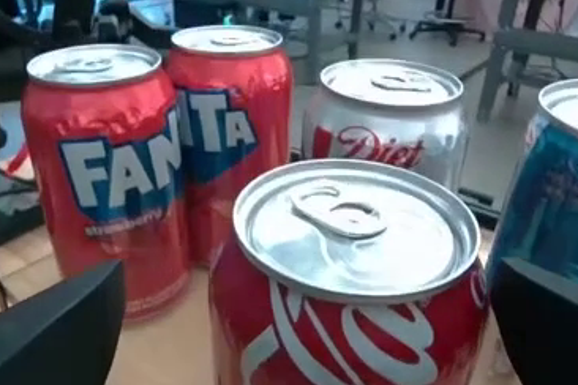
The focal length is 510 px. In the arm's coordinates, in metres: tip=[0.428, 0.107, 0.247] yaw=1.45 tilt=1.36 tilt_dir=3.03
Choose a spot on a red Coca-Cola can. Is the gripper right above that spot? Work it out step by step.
Red Coca-Cola can: pixel (345, 332)
Going straight down, the gripper lands at: (324, 288)
Offset right in the image: about 0.003 m
Offset up in the image: about -0.014 m
Image right, in the arm's axes = (cos(yaw), sin(yaw)) = (cos(1.45), sin(1.45)) = (0.121, 0.993)
Image up, in the arm's axes = (-sin(yaw), cos(yaw)) = (-0.993, 0.121)
Move = offset right * image right + offset up * image up = 0.003 * (0.121, 0.993) + (-0.014) * (-0.993, 0.121) = (0.014, 0.001) m
New position = tip + move = (0.428, 0.107) + (0.014, 0.001) = (0.442, 0.108) m
Length of the move = sqrt(0.014^2 + 0.001^2) = 0.014 m
Lined up (within 0.02 m)? 0.014 < 0.02, so yes
